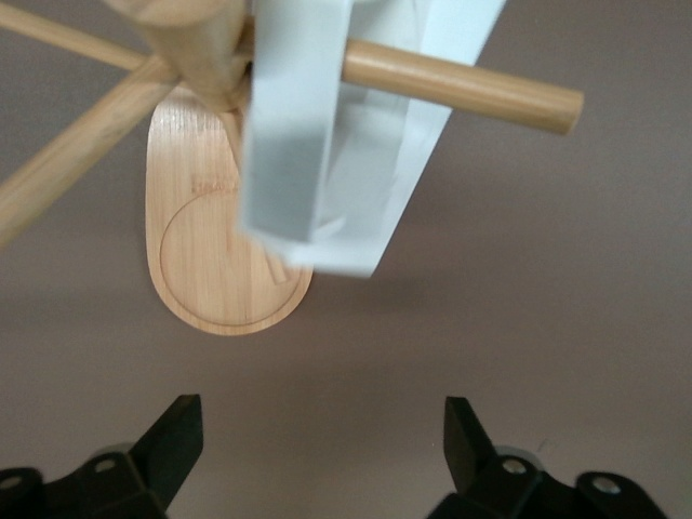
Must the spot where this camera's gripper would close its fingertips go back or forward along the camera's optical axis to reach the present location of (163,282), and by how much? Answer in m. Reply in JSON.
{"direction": "forward", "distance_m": 0.186}

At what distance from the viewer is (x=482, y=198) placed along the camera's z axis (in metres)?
0.405

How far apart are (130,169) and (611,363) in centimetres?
54.8

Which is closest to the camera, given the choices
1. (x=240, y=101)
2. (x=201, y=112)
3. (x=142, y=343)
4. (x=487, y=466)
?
(x=487, y=466)

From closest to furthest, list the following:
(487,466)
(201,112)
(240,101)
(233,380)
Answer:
(487,466), (240,101), (201,112), (233,380)

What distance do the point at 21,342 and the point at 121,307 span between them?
84mm

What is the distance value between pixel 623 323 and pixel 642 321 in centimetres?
2.8

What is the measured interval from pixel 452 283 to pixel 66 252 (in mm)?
344

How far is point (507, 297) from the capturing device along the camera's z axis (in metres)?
0.439

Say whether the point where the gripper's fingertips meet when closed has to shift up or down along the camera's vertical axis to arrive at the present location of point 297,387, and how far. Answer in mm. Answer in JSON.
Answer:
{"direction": "down", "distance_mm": 59}

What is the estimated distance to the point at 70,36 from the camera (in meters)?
0.176

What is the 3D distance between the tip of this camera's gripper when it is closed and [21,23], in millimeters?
198

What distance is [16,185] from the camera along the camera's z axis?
0.316ft

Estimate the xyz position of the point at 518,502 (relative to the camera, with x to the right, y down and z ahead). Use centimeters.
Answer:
(3.7, 5.3, 9.2)

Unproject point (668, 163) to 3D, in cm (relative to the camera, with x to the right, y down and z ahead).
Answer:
(34.0, -10.7, 44.2)

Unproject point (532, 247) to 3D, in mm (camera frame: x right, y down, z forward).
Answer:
(189, -18, 431)

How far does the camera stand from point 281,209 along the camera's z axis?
4.94 inches

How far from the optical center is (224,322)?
0.371 meters

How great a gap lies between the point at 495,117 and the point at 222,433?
15.73 inches

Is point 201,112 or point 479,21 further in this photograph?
point 201,112

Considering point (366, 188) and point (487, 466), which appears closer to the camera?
point (487, 466)

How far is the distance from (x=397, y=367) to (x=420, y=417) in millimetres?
70

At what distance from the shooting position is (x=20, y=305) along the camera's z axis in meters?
0.339

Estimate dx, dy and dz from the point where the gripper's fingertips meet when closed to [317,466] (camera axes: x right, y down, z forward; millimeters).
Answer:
(-23, 151, 275)

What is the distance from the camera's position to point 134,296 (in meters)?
0.357

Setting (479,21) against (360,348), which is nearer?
(479,21)

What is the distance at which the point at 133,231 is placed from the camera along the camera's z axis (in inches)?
13.56
